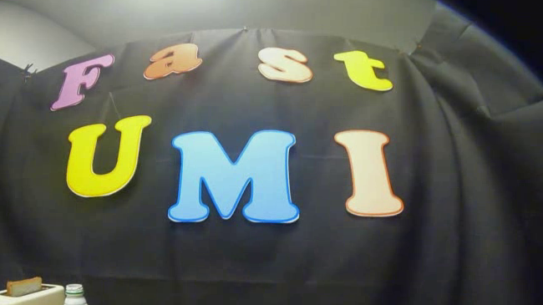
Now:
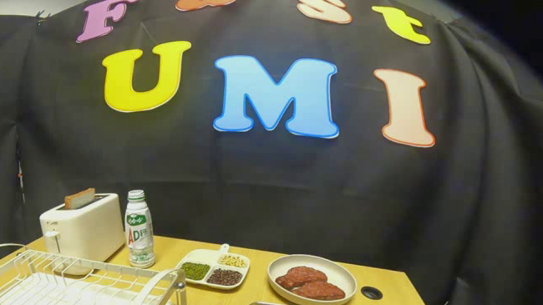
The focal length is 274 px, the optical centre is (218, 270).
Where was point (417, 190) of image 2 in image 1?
[391, 268]
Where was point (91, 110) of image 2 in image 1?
[54, 190]
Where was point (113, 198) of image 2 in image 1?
[58, 290]
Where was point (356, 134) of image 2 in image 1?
[318, 213]
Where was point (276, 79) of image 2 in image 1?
[233, 158]
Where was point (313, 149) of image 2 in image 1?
[273, 236]
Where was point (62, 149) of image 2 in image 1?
[24, 231]
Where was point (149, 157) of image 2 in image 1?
[105, 248]
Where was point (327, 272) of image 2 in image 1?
out of view
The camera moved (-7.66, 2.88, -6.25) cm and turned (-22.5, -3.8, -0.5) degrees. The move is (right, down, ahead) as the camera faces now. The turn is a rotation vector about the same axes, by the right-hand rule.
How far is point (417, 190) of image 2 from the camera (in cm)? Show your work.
In image 1: (391, 268)
Lens distortion: too large to triangulate
Depth ≈ 60.4 cm
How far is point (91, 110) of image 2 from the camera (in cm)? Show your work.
In image 1: (54, 190)
Lens distortion: too large to triangulate
Depth ≈ 66.4 cm
